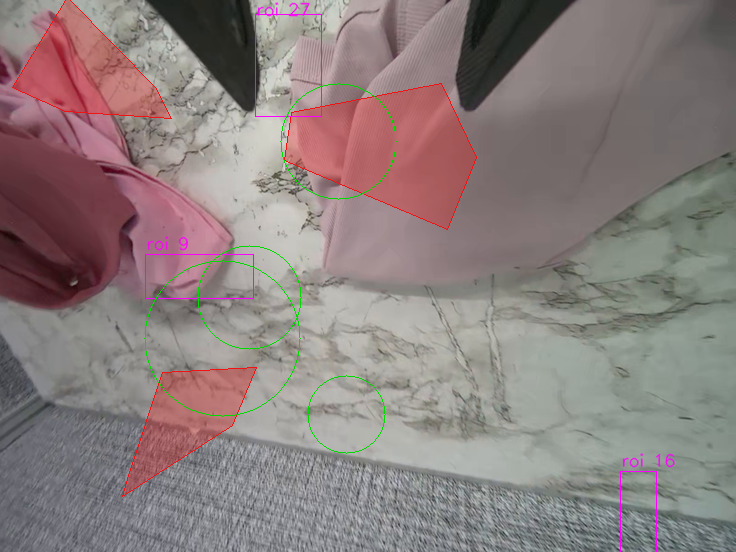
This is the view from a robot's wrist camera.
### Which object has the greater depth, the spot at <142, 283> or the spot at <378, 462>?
the spot at <378, 462>

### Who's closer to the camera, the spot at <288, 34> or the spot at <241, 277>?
the spot at <288, 34>

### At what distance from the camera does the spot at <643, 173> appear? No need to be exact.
185 mm

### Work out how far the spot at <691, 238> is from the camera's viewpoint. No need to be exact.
206 mm

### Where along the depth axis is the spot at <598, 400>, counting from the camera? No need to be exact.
271 mm

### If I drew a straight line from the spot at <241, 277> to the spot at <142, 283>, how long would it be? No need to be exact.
92 mm

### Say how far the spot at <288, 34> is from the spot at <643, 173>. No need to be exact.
246 mm

